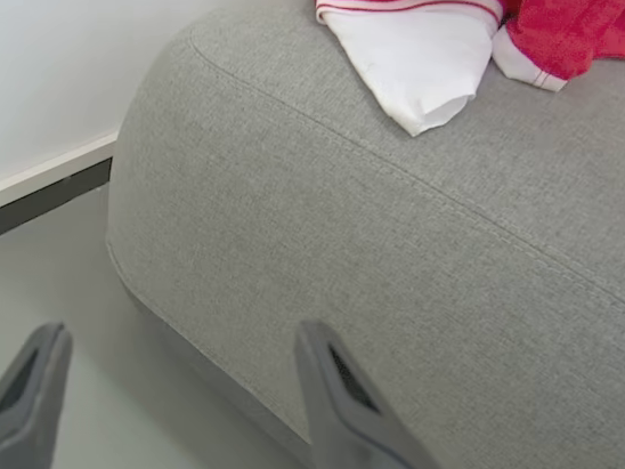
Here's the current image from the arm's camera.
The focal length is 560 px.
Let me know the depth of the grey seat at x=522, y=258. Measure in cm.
~33.2 centimetres.

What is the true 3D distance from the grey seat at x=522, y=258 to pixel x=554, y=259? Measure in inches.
~0.6 inches.

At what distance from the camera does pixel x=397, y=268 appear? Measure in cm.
~34.7 centimetres.

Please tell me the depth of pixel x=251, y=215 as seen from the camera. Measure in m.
~0.380 metres.

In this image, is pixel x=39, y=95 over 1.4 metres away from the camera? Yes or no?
No.

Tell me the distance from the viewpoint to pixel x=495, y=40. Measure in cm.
~40.4 centimetres.

